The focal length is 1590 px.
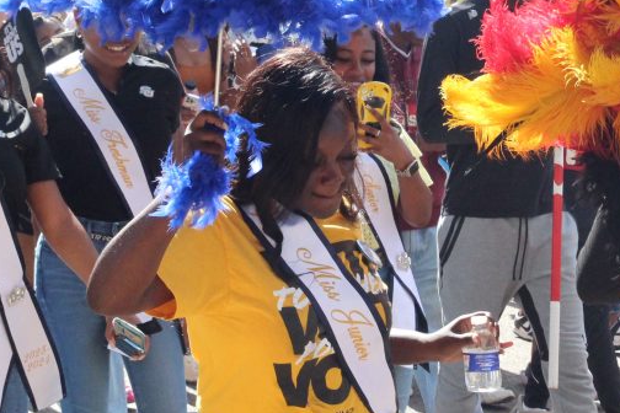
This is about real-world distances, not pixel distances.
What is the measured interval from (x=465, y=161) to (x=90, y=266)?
175cm

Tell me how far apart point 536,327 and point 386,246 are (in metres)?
2.44

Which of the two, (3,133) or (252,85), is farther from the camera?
(3,133)

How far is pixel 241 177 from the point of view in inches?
122

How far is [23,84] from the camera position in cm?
671

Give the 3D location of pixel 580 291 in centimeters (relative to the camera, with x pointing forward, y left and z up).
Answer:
(385, -66, -21)

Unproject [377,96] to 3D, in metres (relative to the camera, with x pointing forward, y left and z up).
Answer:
(4.09, -0.17, 0.28)

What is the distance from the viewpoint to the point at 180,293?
122 inches

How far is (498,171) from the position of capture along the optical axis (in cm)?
545

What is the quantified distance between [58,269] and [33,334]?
0.55 m

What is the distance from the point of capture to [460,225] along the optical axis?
5.55m

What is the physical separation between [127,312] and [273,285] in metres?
0.31

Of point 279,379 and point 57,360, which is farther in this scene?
point 57,360

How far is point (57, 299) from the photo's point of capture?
4.73 metres

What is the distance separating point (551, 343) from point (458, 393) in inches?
20.5

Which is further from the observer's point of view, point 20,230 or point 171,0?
point 20,230

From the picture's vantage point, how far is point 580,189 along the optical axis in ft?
12.4

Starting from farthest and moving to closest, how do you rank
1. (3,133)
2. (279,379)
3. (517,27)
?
(3,133)
(517,27)
(279,379)

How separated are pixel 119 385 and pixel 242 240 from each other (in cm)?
334

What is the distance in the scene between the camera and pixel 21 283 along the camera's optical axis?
4.21 m

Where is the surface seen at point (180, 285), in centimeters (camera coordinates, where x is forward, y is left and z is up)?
(310, 25, -15)

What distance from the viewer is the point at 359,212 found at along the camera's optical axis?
3577 mm

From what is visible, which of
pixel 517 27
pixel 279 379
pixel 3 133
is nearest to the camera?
pixel 279 379
